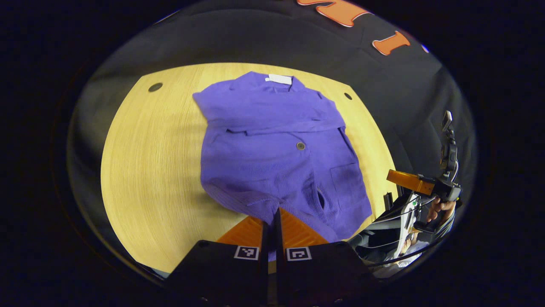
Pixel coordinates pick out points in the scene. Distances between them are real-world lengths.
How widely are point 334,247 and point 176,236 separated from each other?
0.996ft

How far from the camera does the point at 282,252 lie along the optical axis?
6.8cm

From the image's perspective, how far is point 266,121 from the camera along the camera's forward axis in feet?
1.110

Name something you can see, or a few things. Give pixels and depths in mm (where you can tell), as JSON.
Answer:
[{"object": "wooden table", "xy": [145, 170]}, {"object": "purple button-up garment", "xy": [272, 140], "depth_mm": 321}]

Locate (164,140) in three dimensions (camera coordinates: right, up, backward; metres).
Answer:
(-0.261, 0.046, -0.257)

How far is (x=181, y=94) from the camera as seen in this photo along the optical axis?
31.0 centimetres

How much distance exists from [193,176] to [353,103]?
77.5 cm

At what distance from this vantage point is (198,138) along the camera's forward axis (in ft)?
0.938

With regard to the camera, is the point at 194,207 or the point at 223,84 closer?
the point at 194,207

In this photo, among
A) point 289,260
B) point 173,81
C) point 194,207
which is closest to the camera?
point 289,260

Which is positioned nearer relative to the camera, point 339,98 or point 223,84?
point 223,84

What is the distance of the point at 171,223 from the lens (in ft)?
0.650

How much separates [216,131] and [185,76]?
32.3 cm

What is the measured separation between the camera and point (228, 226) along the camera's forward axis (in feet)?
0.771

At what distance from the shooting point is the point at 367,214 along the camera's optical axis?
1.052 feet

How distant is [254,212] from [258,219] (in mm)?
13

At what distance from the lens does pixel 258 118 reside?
1.100 feet

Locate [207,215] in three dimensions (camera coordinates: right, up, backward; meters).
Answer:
(-0.129, -0.134, -0.232)
